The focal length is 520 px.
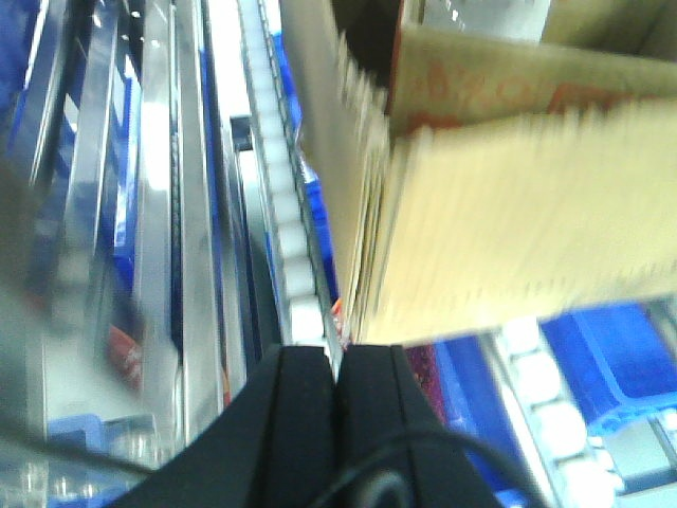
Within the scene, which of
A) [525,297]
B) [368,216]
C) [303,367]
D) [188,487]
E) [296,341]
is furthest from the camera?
[296,341]

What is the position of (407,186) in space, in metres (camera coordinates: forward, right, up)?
(0.184, 0.029, 0.016)

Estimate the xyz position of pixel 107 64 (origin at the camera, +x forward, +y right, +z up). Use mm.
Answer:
(632, -263, 202)

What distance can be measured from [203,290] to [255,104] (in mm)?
236

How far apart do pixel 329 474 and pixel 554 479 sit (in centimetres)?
31.7

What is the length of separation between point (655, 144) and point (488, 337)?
0.683ft

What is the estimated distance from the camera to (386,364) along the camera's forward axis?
99 millimetres

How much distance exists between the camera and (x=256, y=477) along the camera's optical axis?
6.8cm

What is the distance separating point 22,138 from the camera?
51.9 centimetres

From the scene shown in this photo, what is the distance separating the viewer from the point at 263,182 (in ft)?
1.578

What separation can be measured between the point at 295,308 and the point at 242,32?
0.390 metres

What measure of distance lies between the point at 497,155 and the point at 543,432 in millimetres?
241

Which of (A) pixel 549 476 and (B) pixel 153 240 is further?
(B) pixel 153 240

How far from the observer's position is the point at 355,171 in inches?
8.37

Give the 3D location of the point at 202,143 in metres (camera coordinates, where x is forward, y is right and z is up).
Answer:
(0.500, -0.118, 0.084)

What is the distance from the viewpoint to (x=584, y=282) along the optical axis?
308 mm

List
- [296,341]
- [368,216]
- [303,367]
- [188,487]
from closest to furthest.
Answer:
1. [188,487]
2. [303,367]
3. [368,216]
4. [296,341]

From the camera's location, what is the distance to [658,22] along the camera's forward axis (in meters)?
0.395

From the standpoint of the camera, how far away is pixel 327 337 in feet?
1.284

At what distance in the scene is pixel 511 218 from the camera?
0.223 metres

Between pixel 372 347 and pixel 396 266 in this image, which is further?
pixel 396 266

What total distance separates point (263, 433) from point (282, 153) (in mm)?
437

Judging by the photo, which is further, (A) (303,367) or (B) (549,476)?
(B) (549,476)
